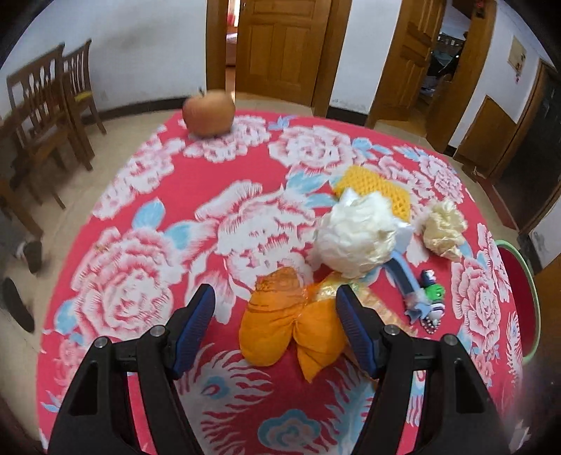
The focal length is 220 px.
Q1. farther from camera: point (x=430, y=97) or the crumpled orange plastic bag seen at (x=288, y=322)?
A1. point (x=430, y=97)

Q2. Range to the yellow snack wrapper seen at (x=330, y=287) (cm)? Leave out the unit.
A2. 13.1

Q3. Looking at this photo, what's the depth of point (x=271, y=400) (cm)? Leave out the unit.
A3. 10.2

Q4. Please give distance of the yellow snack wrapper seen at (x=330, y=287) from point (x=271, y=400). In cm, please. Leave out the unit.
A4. 8.3

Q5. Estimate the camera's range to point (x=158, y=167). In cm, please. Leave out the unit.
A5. 21.6

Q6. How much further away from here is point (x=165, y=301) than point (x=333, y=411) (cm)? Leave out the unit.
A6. 3.3

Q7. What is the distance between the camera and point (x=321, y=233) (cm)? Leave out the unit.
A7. 12.0

